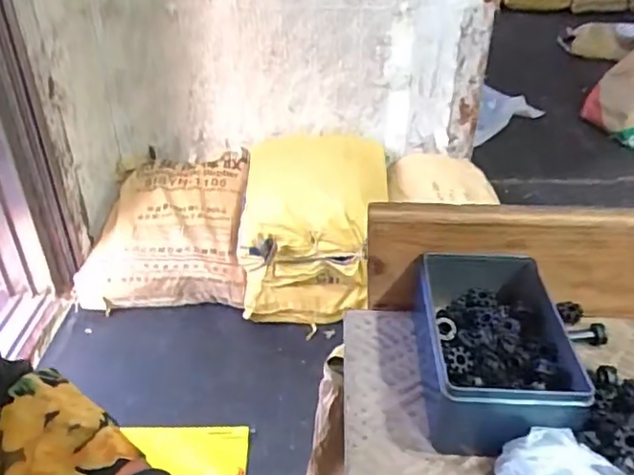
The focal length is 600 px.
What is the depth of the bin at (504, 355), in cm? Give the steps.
Endpoints: (496, 255), (496, 455)
True size ≈ 14.8 cm
Size in the image = 455 − 255 = 200 px
Depth = focal length × true size / size in the image = 600 × 14.8 / 200 = 44.4 cm
